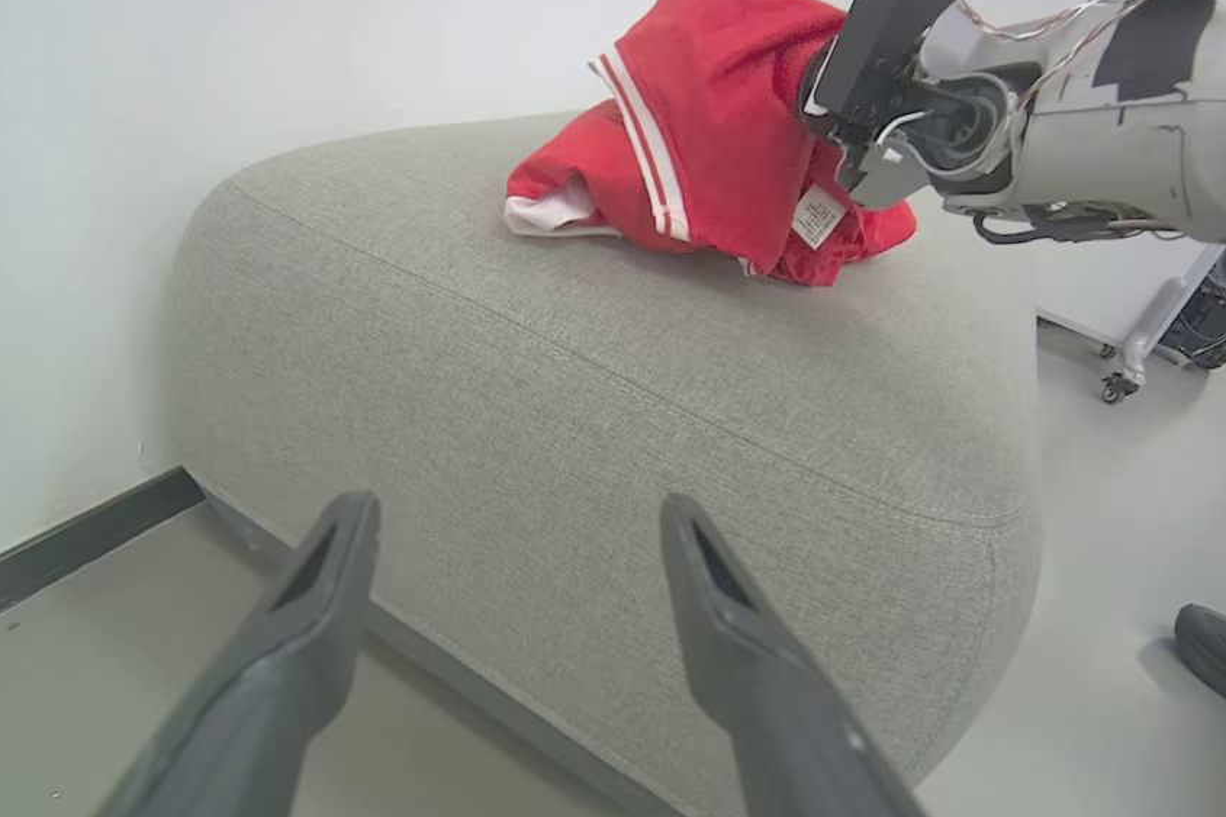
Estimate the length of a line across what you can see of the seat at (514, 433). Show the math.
Actual span ≈ 53.7 cm
Opposite edges: (163, 322), (1034, 599)
Apparent span = √((1034 - 163)² + (599 - 322)²) = 914 px
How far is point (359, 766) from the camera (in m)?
0.501
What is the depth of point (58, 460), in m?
0.512
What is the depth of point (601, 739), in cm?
42.3
